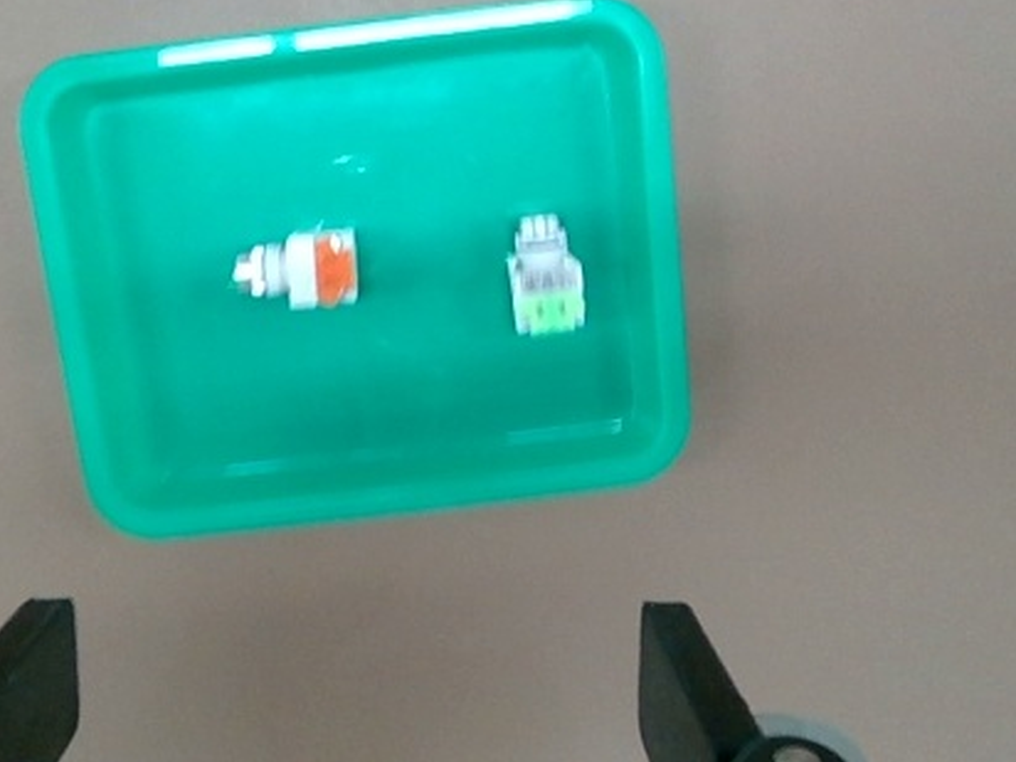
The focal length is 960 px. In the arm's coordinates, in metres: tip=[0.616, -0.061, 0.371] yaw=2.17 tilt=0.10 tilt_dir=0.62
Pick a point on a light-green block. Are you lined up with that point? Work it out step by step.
Light-green block: pixel (543, 279)
Where the gripper would land: (401, 247)
Gap right in the image: about 0.075 m
Gap up in the image: about -0.014 m
Image right, in the arm's axes = (cos(yaw), sin(yaw)) = (cos(2.17), sin(2.17)) = (-0.564, 0.826)
Image up, in the arm's axes = (-sin(yaw), cos(yaw)) = (-0.826, -0.564)
Move = gap right * image right + gap up * image up = 0.075 * (-0.564, 0.826) + (-0.014) * (-0.826, -0.564) = (-0.031, 0.070) m
New position = tip + move = (0.616, -0.061) + (-0.031, 0.070) = (0.585, 0.009) m
Length of the move = sqrt((-0.031)^2 + 0.070^2) = 0.077 m
Lined up (within 0.02 m)? 0.077 >= 0.02, so no
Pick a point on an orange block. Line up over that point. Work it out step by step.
Orange block: pixel (304, 270)
Where the gripper would land: (401, 247)
Gap right in the image: about -0.051 m
Gap up in the image: about -0.007 m
Image right, in the arm's axes = (cos(yaw), sin(yaw)) = (cos(2.17), sin(2.17)) = (-0.564, 0.826)
Image up, in the arm's axes = (-sin(yaw), cos(yaw)) = (-0.826, -0.564)
Move = gap right * image right + gap up * image up = -0.051 * (-0.564, 0.826) + (-0.007) * (-0.826, -0.564) = (0.035, -0.038) m
New position = tip + move = (0.616, -0.061) + (0.035, -0.038) = (0.651, -0.099) m
Length of the move = sqrt(0.035^2 + (-0.038)^2) = 0.052 m
Lined up already (within 0.02 m)? 0.052 >= 0.02, so no
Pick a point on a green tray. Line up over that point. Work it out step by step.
Green tray: pixel (368, 477)
Where the gripper would land: (401, 247)
Gap right in the image: about -0.021 m
Gap up in the image: about -0.128 m
Image right, in the arm's axes = (cos(yaw), sin(yaw)) = (cos(2.17), sin(2.17)) = (-0.564, 0.826)
Image up, in the arm's axes = (-sin(yaw), cos(yaw)) = (-0.826, -0.564)
Move = gap right * image right + gap up * image up = -0.021 * (-0.564, 0.826) + (-0.128) * (-0.826, -0.564) = (0.118, 0.055) m
New position = tip + move = (0.616, -0.061) + (0.118, 0.055) = (0.734, -0.006) m
Length of the move = sqrt(0.118^2 + 0.055^2) = 0.130 m
Lined up already (within 0.02 m)? 0.130 >= 0.02, so no
